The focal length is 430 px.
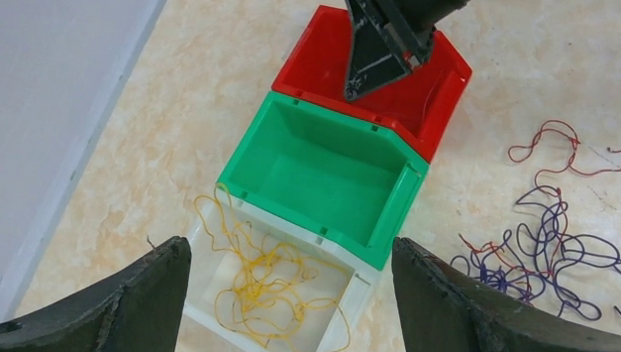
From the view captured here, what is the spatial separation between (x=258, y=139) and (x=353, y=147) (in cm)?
10.3

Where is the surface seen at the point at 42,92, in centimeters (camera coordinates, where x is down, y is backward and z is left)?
(-10.7, -53.2, 34.4)

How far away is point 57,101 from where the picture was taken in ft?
1.822

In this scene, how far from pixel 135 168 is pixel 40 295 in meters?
0.199

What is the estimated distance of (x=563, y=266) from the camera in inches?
16.03

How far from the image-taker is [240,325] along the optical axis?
0.430 m

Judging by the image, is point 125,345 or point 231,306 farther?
point 231,306

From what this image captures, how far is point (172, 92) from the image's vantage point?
1.941ft

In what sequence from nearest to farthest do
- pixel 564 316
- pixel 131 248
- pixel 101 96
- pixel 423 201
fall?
pixel 564 316, pixel 423 201, pixel 131 248, pixel 101 96

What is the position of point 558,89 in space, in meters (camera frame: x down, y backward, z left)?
(-0.093, -0.479, -0.268)

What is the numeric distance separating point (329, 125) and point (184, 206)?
209 millimetres

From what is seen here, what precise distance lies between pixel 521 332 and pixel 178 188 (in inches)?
19.68

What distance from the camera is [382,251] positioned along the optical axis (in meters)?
0.415

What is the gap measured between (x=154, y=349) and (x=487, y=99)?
1.545 feet

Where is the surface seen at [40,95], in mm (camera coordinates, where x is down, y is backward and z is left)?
(-102, -529, 345)

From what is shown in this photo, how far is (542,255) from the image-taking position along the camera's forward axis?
0.419 metres

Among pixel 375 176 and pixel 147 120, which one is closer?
pixel 375 176

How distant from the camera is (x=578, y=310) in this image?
0.392 metres

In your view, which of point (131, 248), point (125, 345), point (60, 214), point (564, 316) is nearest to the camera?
point (125, 345)

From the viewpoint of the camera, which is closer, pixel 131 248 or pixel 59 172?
pixel 131 248

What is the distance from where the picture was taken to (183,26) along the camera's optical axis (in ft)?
2.083

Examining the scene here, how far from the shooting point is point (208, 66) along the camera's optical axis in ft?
1.952

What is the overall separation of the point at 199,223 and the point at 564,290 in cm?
35.2
